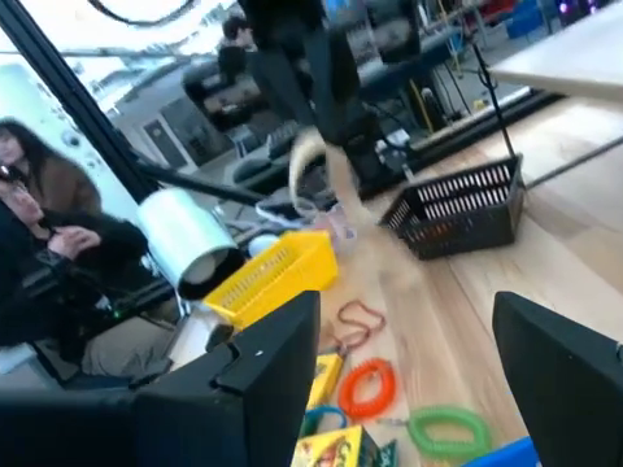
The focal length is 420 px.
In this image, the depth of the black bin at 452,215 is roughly 436 millimeters.
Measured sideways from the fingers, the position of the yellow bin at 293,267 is 98 millimeters to the left.
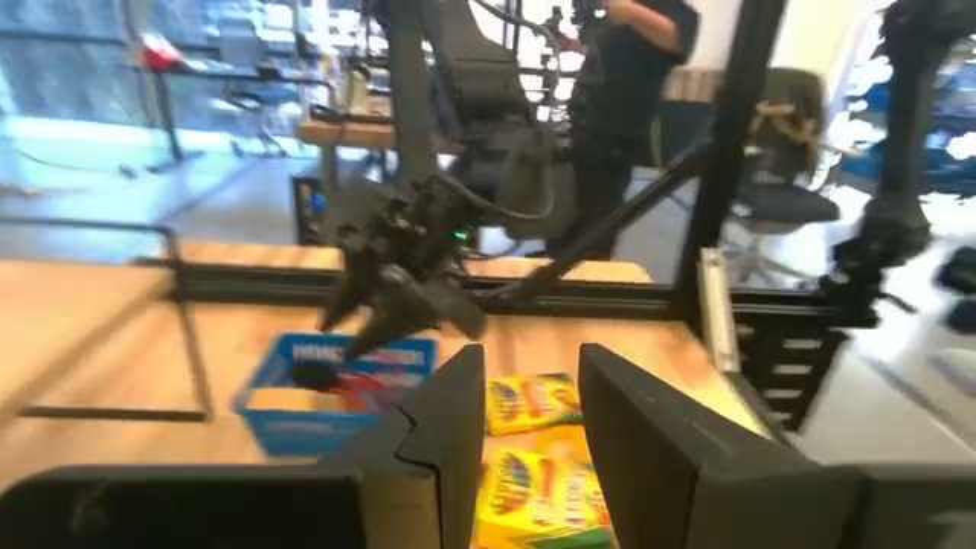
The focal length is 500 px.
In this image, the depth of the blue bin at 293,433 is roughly 383 millimeters.
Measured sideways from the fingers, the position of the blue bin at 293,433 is 165 millimeters to the left.
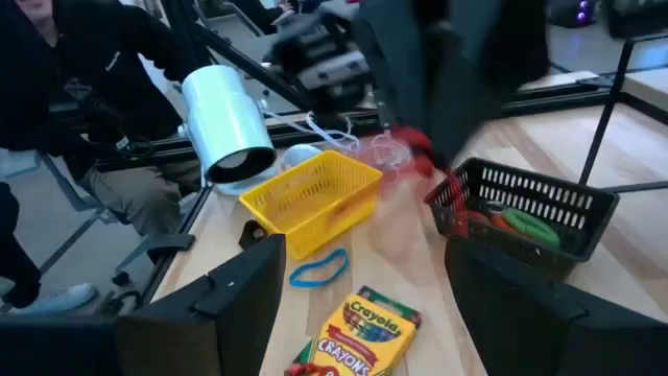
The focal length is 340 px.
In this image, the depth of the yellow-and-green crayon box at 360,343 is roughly 295 millimeters.
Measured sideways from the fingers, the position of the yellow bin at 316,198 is 37 millimeters to the left.
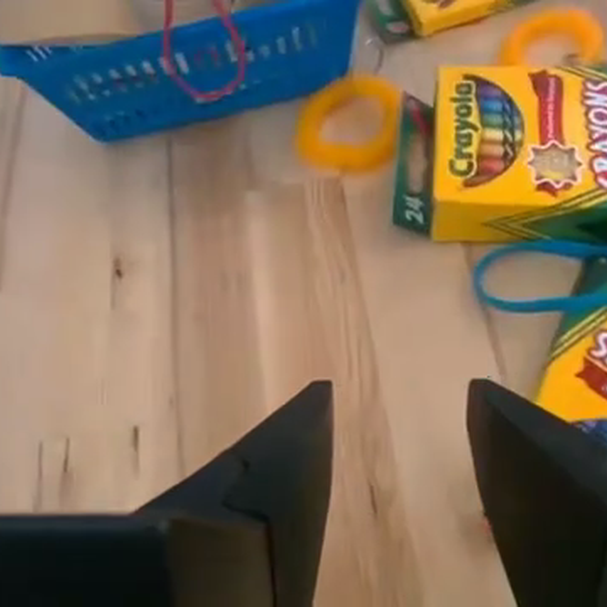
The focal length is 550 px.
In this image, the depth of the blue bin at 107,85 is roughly 226 millimeters.
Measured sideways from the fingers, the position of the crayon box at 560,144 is 70 millimeters to the right.
